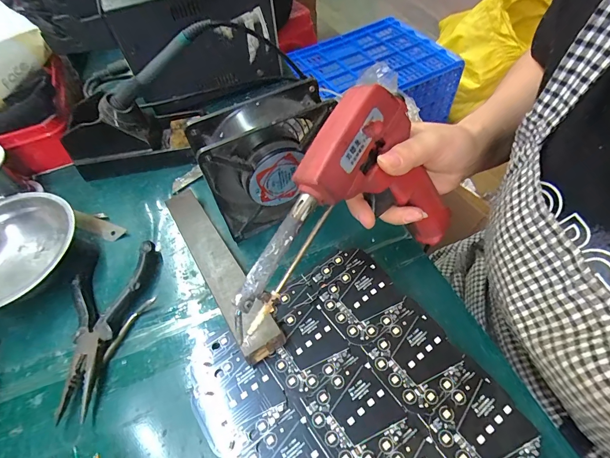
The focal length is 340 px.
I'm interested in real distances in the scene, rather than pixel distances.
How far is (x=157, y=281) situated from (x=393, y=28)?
127.5 centimetres

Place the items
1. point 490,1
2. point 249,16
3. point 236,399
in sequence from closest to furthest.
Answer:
point 236,399 < point 249,16 < point 490,1

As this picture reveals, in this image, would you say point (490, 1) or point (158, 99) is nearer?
point (158, 99)

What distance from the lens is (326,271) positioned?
0.276 meters

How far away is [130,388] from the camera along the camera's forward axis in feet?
0.870

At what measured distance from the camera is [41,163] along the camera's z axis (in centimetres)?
39.8

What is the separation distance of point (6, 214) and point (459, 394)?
432 mm

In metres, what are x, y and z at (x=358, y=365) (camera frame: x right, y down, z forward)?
(0.037, 0.093, 0.230)

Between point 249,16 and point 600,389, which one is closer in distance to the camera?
point 600,389

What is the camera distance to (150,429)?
0.248m

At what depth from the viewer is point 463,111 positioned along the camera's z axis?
1.341m

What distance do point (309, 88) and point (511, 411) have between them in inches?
10.83

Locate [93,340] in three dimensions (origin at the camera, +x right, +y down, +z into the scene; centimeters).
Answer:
(-17.2, 9.0, 27.4)

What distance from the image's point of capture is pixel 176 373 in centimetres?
27.0

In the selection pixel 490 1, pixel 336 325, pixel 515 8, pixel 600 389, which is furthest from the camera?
pixel 515 8

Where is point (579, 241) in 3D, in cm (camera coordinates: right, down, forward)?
(16.2, 0.7, 19.8)

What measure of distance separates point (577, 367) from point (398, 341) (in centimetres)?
9.8

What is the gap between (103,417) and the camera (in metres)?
0.255

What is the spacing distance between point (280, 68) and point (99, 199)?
0.295 metres

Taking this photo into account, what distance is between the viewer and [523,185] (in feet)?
0.702

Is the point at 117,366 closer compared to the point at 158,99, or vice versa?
the point at 117,366

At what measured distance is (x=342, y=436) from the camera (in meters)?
0.208

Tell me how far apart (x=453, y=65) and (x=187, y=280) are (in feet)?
3.573
